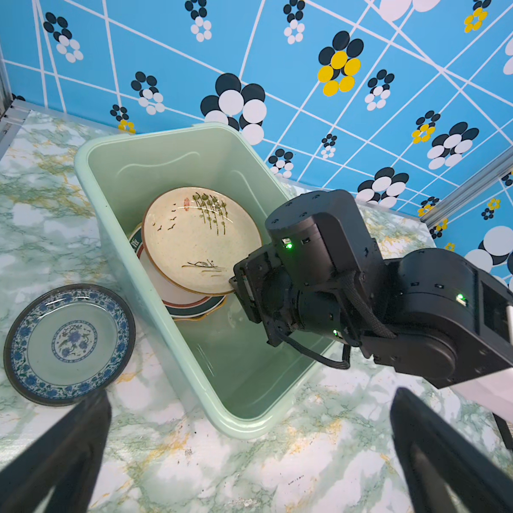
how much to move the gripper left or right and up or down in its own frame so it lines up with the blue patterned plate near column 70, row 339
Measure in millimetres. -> 243 mm left, then 206 mm down.
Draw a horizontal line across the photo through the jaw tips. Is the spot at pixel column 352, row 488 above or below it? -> Below.
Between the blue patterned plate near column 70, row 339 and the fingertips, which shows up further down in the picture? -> The fingertips.
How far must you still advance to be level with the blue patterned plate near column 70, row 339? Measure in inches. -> 9.3 in.
